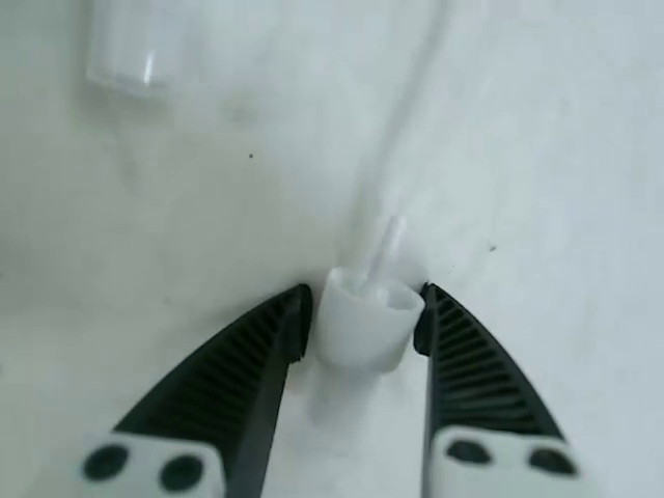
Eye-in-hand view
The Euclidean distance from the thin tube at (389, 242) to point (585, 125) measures 6.7 centimeters.
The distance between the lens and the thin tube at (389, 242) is 14.0 centimeters.
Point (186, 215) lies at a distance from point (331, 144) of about 4.5 centimeters.
